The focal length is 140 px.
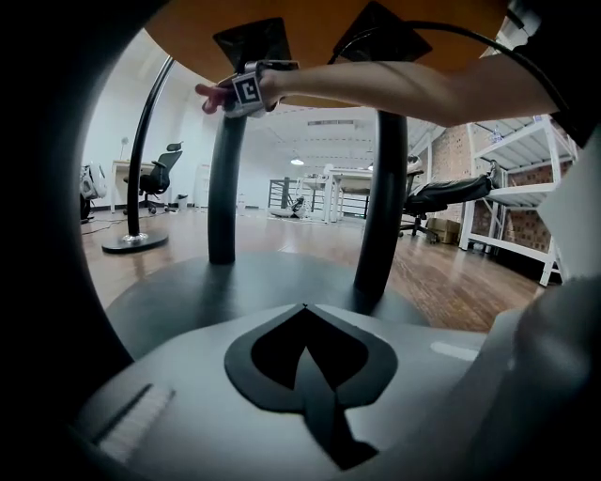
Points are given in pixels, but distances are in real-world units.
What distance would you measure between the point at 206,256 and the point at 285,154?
5.554m

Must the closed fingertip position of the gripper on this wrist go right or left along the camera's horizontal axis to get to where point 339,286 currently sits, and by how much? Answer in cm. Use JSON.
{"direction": "right", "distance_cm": 7.7}

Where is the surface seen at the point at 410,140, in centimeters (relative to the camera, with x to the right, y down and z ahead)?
(312.2, -278.3, 307.1)

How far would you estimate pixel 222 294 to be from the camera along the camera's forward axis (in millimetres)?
232

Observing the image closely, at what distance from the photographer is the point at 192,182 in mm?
2865

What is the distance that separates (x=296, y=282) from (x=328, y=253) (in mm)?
313

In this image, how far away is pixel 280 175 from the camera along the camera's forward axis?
4.960m

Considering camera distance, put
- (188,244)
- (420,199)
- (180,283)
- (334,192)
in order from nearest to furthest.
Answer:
(180,283) → (188,244) → (420,199) → (334,192)

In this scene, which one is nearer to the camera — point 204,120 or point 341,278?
point 341,278

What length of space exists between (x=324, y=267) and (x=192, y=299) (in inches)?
13.54

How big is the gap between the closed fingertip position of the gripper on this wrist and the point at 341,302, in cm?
17.7

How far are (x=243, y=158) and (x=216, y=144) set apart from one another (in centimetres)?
461.8

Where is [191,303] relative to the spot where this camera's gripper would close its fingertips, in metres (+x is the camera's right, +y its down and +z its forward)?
(-0.196, 0.061, 0.078)

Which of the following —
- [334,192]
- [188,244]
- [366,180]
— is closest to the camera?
[188,244]

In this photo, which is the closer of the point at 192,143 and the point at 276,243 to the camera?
the point at 276,243

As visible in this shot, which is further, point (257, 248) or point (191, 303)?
point (257, 248)

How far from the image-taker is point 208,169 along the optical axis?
3078 mm

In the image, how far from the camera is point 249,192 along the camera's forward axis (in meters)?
4.394

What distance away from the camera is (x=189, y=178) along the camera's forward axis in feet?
8.959

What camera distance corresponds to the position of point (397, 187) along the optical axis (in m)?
0.251

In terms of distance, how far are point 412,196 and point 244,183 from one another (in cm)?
440.6

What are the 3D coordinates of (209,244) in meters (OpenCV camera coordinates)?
(-0.250, 0.023, 0.339)

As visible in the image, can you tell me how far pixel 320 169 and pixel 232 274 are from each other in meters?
5.255

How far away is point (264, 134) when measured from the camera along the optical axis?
4276 millimetres

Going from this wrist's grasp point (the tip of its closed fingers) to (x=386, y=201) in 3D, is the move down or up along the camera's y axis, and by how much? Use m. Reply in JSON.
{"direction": "up", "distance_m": 0.124}

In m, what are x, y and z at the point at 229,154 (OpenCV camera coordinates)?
(-0.184, -0.203, 0.303)

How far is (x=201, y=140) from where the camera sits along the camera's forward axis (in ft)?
8.962
